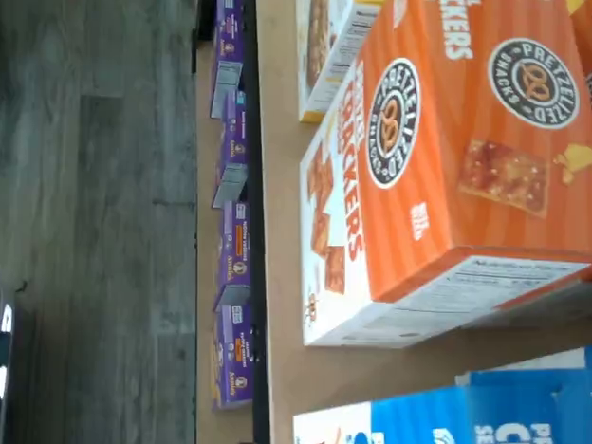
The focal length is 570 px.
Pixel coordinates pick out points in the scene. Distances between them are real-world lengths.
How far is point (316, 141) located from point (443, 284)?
0.178m

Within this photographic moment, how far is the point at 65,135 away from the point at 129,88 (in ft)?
0.553

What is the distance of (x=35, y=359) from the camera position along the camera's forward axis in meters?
0.994

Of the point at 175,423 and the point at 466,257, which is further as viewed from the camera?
the point at 175,423

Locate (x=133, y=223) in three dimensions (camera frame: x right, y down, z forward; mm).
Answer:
(-317, 3, 1123)

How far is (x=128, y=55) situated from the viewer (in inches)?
49.75

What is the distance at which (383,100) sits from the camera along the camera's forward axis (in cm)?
26.1

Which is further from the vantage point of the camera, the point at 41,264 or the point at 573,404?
the point at 41,264

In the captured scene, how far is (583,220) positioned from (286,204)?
23.9 centimetres

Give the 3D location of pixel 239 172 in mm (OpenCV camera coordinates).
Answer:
(-94, -83, 952)

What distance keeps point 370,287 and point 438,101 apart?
9.3cm

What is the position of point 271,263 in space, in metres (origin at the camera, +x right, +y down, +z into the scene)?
(-0.017, 0.029, 0.399)

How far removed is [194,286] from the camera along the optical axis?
1.105m

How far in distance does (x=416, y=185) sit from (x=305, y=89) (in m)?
0.227

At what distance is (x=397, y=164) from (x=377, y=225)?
0.033 metres

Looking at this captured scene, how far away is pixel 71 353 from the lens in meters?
1.010

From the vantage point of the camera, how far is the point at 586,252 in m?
0.203

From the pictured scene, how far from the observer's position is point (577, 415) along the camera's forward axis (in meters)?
0.174

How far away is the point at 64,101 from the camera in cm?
118.8

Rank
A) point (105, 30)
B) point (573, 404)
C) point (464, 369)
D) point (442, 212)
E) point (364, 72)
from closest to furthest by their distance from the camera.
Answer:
1. point (573, 404)
2. point (442, 212)
3. point (364, 72)
4. point (464, 369)
5. point (105, 30)

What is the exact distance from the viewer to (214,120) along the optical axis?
1.174m

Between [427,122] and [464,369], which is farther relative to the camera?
[464,369]

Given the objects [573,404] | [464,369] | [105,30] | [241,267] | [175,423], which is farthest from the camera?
[105,30]
